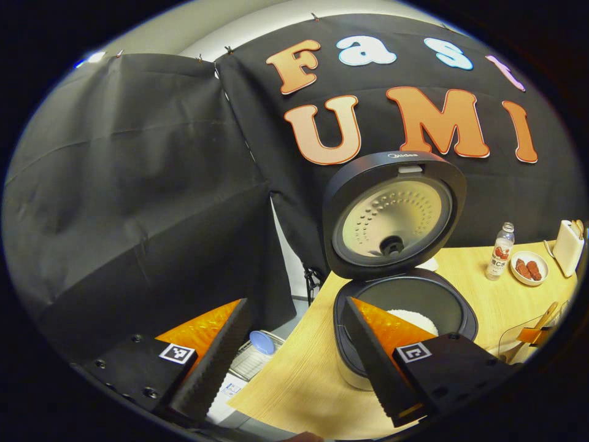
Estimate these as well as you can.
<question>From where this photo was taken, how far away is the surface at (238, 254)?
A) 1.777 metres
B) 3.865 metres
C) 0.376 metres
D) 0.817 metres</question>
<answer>D)</answer>
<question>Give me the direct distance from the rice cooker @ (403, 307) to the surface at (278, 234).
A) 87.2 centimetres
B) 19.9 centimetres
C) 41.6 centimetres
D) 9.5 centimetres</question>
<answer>A)</answer>
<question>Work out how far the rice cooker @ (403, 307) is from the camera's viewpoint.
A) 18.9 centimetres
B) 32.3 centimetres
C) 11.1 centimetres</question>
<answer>B)</answer>
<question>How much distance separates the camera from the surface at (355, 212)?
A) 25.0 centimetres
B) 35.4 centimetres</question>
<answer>A)</answer>
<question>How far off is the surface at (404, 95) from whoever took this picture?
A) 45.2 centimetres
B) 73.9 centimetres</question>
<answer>A)</answer>
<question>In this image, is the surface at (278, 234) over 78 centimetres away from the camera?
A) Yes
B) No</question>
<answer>A)</answer>
